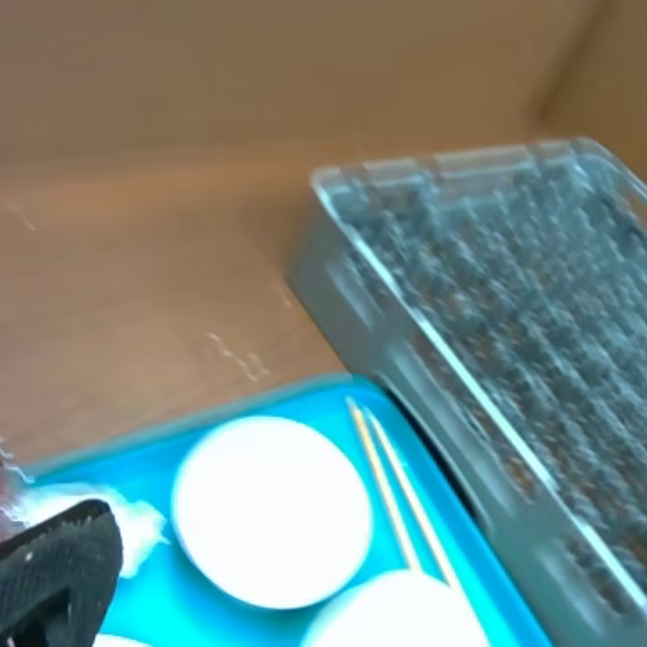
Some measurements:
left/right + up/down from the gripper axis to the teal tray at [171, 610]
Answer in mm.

Go 140 mm to the left and 244 mm down.

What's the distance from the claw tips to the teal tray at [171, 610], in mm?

Something like 330 mm.

